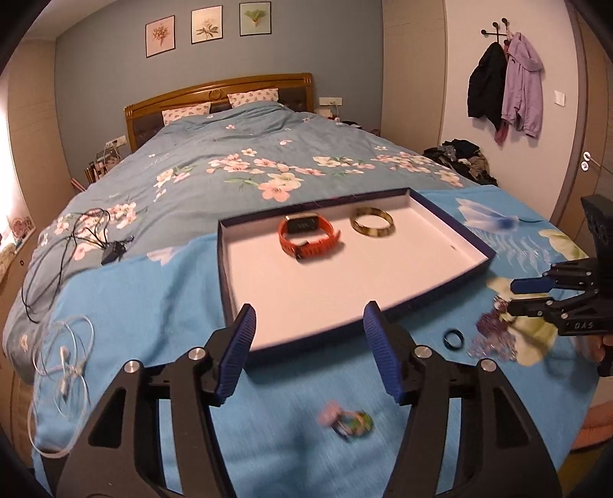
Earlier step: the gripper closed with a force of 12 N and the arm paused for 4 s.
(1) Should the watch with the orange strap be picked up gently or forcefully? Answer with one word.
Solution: Gently
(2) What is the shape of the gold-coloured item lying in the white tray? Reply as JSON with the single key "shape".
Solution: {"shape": "ring"}
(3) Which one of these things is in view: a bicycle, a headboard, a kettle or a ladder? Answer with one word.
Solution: Headboard
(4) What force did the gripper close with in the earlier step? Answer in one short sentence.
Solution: The gripper closed with a force of 12 N.
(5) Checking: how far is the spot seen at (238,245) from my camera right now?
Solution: around 28.8 cm
